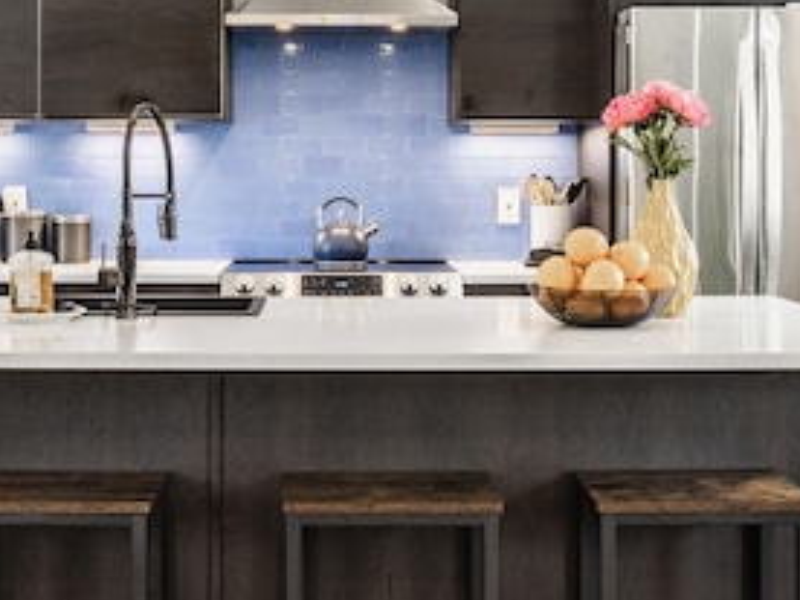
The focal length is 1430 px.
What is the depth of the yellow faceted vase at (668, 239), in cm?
325.2
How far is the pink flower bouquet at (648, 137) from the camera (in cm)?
322.8
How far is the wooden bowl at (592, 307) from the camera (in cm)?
295.7
